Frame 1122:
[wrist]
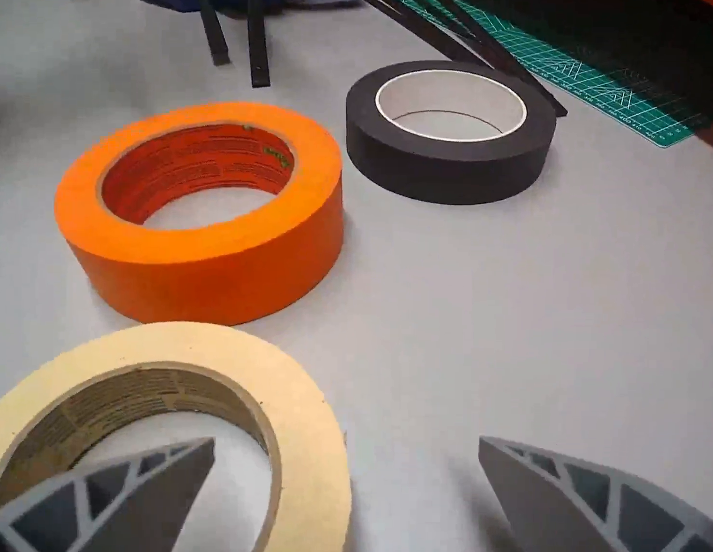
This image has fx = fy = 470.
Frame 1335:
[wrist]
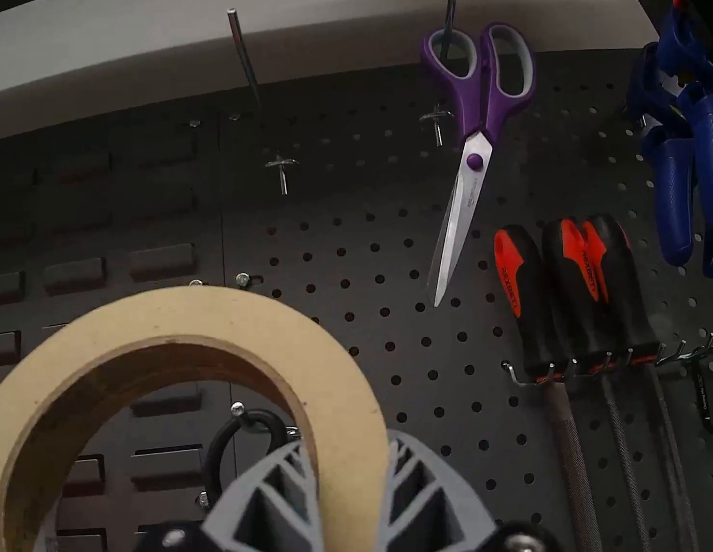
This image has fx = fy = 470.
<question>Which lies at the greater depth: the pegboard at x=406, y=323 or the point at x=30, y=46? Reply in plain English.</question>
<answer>The more distant is the point at x=30, y=46.</answer>
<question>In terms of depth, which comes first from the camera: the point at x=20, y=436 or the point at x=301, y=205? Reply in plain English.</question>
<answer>The point at x=20, y=436 is closer.</answer>
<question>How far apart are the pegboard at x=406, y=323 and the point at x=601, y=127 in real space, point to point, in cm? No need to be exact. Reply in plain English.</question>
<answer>Just about 24 centimetres.</answer>
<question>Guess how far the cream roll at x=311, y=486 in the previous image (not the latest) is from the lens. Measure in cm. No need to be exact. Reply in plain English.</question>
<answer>11 centimetres.</answer>
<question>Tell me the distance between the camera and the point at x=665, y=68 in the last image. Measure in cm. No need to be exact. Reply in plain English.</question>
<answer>It's 30 centimetres away.</answer>
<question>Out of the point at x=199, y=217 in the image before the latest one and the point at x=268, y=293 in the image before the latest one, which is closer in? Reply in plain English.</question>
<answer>the point at x=268, y=293 in the image before the latest one</answer>
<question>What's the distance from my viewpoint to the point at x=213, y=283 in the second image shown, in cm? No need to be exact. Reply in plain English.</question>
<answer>Roughly 35 centimetres from the viewpoint.</answer>
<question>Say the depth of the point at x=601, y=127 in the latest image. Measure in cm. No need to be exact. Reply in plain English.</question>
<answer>Maybe 39 centimetres.</answer>
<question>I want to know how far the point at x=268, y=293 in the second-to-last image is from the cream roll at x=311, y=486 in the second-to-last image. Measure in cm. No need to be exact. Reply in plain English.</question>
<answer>Approximately 8 centimetres.</answer>
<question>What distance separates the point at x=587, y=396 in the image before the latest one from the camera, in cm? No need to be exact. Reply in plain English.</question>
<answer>It's 16 centimetres away.</answer>
